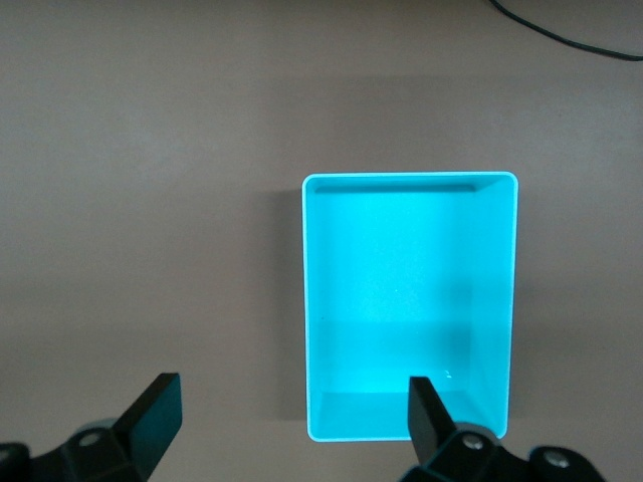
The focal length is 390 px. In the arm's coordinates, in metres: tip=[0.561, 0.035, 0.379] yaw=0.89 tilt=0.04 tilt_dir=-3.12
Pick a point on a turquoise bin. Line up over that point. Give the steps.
Turquoise bin: at (409, 251)
Spot straight below the gripper: (320, 262)
Gap right in the image ~ 0.123 m
Gap up in the image ~ 0.013 m
Image right, in the arm's axes = (cos(yaw), sin(yaw)) = (cos(0.89), sin(0.89)) = (0.629, 0.777)
Image up, in the arm's axes = (-sin(yaw), cos(yaw)) = (-0.777, 0.629)
Move = gap right * image right + gap up * image up = 0.123 * (0.629, 0.777) + 0.013 * (-0.777, 0.629) = (0.067, 0.104) m
Goal = tip + move = (0.561, 0.035) + (0.067, 0.104) = (0.628, 0.139) m
Distance to move = sqrt(0.067**2 + 0.104**2) = 0.124 m
Lined up to begin with (within 0.02 m)? 0.124 >= 0.02, so no
